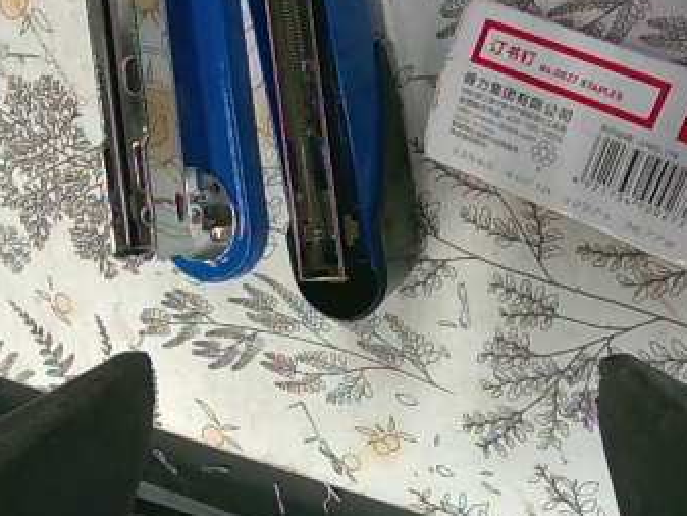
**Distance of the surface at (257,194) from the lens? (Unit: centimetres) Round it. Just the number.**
23

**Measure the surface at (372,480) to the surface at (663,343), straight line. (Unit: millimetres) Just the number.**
97

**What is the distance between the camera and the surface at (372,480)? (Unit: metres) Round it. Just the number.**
0.24

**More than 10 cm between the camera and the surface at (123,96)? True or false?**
True.

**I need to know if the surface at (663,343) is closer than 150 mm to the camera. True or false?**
False.

